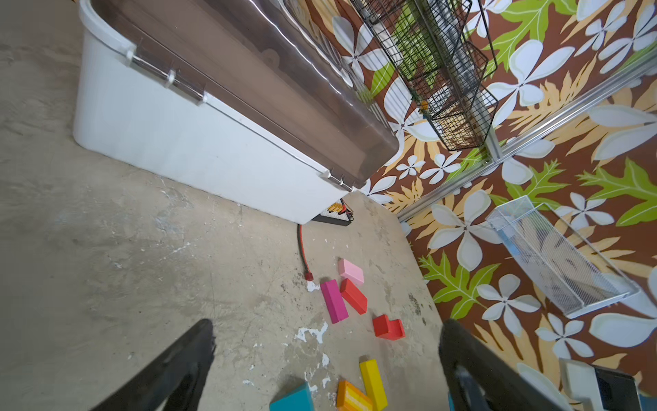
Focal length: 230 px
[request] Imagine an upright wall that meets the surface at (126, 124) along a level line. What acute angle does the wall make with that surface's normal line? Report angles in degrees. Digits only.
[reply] 85
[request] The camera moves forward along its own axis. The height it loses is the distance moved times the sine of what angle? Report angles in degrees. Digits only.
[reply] 28
